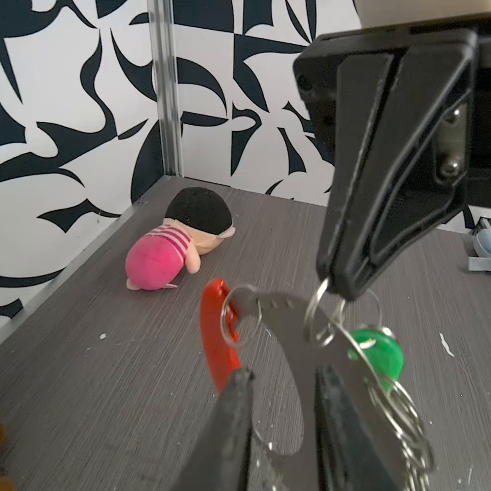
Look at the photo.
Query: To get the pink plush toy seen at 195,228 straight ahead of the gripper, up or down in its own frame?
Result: down
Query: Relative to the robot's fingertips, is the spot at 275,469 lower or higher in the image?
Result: lower
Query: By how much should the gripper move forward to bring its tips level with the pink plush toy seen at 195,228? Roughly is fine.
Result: 0.39 metres
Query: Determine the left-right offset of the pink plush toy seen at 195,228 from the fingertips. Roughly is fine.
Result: 0.13 metres left
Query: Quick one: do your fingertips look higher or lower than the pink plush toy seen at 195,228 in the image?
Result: lower
